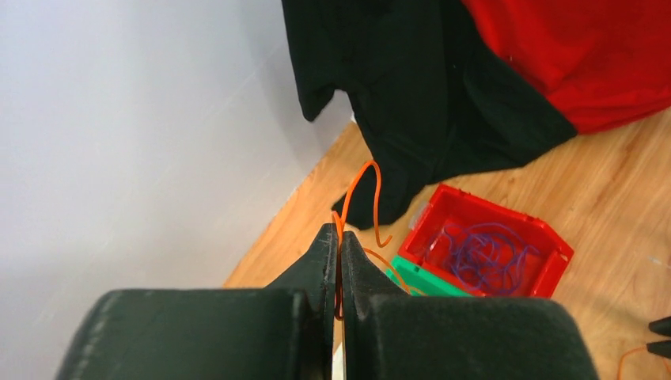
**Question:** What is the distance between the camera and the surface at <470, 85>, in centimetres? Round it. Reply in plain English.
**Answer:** The surface at <470, 85> sits about 50 cm away.

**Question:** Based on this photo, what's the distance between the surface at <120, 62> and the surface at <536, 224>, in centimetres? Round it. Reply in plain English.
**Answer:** Best guess: 52 cm.

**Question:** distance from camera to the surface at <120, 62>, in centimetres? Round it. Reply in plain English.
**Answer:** About 38 cm from the camera.

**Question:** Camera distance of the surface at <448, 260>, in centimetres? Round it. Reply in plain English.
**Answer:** 50 cm.

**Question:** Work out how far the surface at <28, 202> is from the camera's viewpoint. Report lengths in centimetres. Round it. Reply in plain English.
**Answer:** Estimated at 38 cm.

